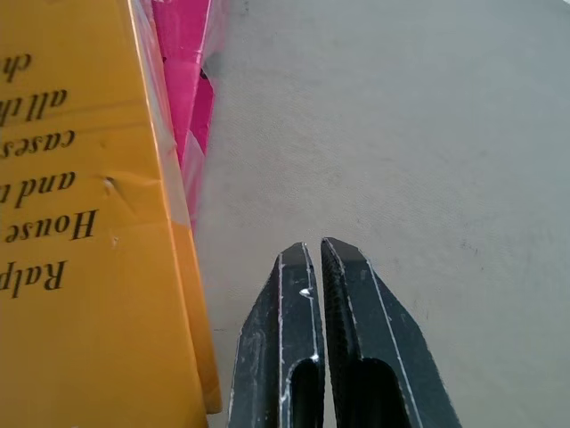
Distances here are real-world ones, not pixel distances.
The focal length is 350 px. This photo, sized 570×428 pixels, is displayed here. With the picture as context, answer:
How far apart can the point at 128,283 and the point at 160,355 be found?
0.053ft

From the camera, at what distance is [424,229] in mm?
139

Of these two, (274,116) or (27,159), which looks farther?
(274,116)

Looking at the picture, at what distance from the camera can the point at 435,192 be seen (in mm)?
146

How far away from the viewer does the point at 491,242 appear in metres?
0.140

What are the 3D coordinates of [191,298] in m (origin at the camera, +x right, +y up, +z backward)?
(-0.020, -0.019, -0.079)

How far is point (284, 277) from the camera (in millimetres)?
74

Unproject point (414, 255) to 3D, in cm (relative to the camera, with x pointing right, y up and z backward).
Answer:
(5.2, -1.6, -13.6)

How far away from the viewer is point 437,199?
14.5 cm

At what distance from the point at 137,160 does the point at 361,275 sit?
5.6 cm

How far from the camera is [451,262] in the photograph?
0.136 meters

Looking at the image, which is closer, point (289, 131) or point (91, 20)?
point (91, 20)

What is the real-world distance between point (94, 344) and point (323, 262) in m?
0.055

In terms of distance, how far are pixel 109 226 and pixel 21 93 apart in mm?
41

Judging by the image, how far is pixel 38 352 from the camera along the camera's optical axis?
0.070 m

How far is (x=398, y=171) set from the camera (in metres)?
0.147

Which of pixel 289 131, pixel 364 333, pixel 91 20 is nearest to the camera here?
pixel 364 333

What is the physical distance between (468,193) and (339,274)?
0.326ft

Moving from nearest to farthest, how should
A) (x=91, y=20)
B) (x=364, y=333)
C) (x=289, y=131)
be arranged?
(x=364, y=333) → (x=91, y=20) → (x=289, y=131)

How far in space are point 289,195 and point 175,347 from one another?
79 millimetres

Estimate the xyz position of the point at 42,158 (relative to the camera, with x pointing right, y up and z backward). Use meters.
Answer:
(-0.054, 0.013, -0.079)

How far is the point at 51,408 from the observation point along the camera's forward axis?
0.223 feet

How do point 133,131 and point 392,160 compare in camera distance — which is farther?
point 392,160
